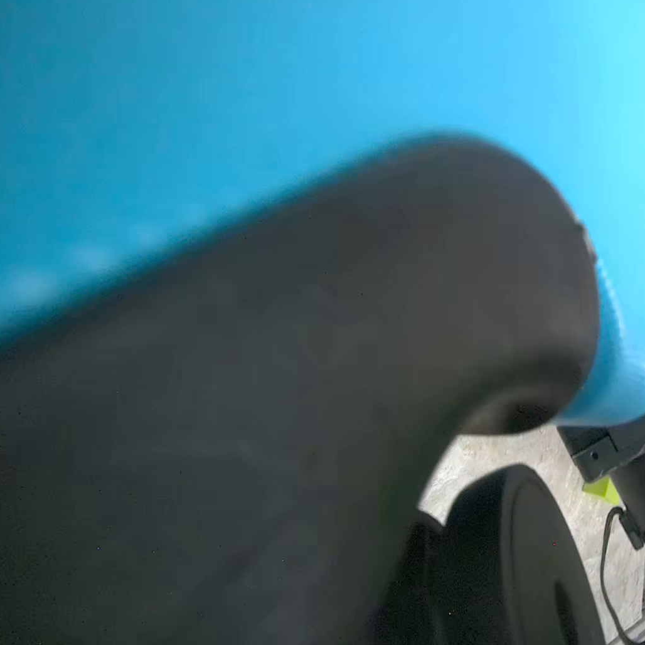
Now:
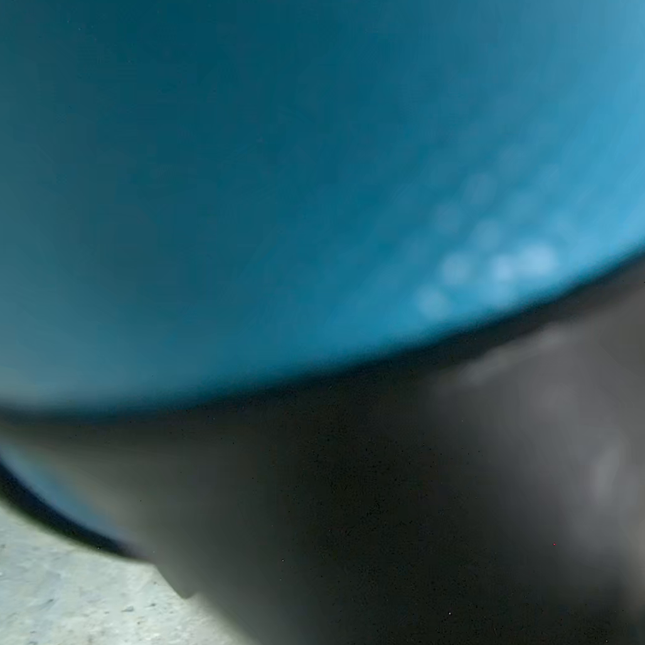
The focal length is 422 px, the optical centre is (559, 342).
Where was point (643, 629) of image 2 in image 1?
moved
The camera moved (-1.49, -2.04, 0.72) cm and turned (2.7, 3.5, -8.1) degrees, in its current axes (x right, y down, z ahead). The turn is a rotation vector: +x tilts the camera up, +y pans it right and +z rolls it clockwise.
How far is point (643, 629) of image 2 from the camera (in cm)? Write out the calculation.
In image 1: it moved, so can't triangulate
Estimated depth ≈ 6.5 cm
